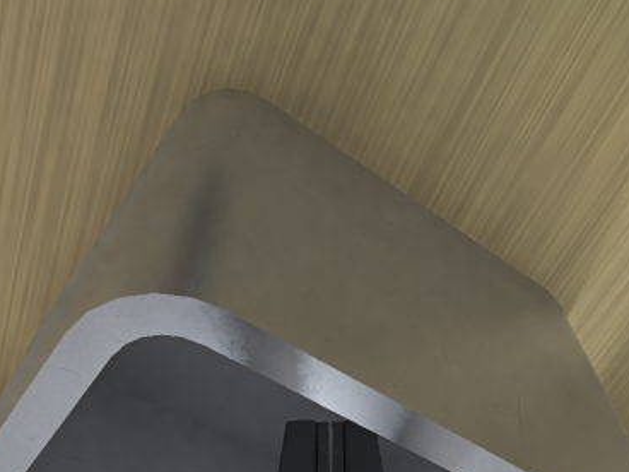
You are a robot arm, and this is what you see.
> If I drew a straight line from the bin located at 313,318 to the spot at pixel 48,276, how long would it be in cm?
Estimated: 12.3 centimetres.
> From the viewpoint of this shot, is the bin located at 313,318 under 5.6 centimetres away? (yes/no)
no
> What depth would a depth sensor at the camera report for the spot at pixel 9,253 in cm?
About 19.6 centimetres from the camera.
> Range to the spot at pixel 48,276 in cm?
Depth: 20.0 centimetres.
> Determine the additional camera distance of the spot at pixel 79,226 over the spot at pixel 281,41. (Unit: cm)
About 2.9 centimetres further away.
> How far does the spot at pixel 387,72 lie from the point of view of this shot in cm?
Depth: 16.6 centimetres.
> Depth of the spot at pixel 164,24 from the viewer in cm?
Maybe 16.1 centimetres.
